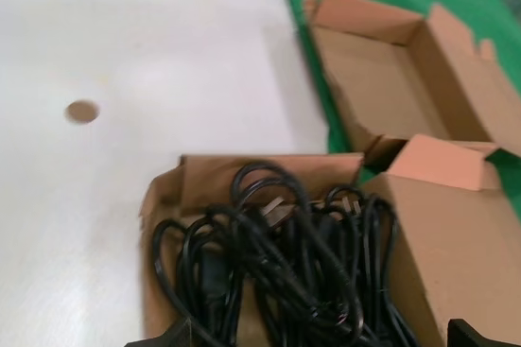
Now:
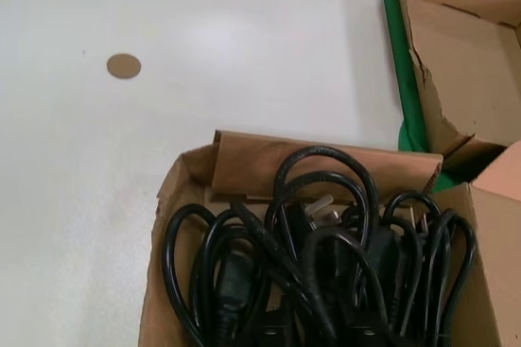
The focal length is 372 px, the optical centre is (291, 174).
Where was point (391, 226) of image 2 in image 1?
[331, 213]
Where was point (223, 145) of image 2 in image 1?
[188, 167]
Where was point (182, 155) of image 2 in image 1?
[154, 179]
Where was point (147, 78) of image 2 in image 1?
[106, 119]
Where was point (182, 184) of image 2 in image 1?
[157, 203]
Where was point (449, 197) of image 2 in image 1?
[372, 184]
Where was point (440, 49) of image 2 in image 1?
[349, 69]
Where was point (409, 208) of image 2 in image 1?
[343, 198]
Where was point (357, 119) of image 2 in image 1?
[291, 133]
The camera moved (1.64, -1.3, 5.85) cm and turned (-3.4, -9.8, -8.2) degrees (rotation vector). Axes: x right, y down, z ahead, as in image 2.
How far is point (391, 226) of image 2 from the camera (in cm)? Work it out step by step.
In image 1: (331, 213)
Lens distortion: small
Without the rotation = (331, 213) rotated by (3.4, 9.8, 8.2) degrees = (392, 202)
Disparity in y = 202 − 226 = -24 px
Pixels from centre = 202 − 174 = 28 px
Depth = (focal length × move down − pixels from centre × move ahead) / disparity = (372 × (-1.3) − 28 × 5.85) / (-24) = (-483.6 − 163.8) / (-24) = -647.4 / (-24) = 27.0 cm
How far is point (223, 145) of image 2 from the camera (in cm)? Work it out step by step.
In image 1: (188, 167)
Lens distortion: small
Without the rotation = (188, 167) rotated by (3.4, 9.8, 8.2) degrees = (257, 136)
Disparity in x = 257 − 223 = 34 px
Pixels from centre = 257 − 291 = -34 px
Depth = (focal length × move right − pixels from centre × move ahead) / disparity = (372 × 1.64 − (-34) × 5.85) / 34 = (610.08 − (-198.9)) / 34 = 808.98 / 34 = 23.8 cm
